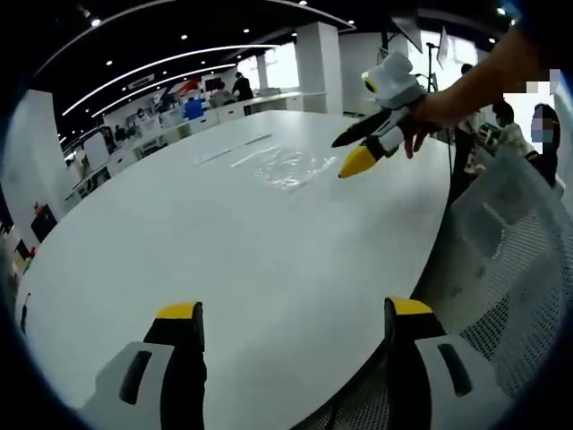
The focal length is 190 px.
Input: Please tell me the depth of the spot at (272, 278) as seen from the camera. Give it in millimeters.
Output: About 199mm.
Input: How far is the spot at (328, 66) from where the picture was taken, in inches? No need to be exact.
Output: About 110in.
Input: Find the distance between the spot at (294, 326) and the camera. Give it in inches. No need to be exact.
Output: Depth: 6in.
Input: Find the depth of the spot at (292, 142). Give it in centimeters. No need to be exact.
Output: It's 55cm away.
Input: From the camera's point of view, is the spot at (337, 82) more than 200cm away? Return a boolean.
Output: True
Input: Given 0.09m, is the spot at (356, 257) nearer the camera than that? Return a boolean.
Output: False
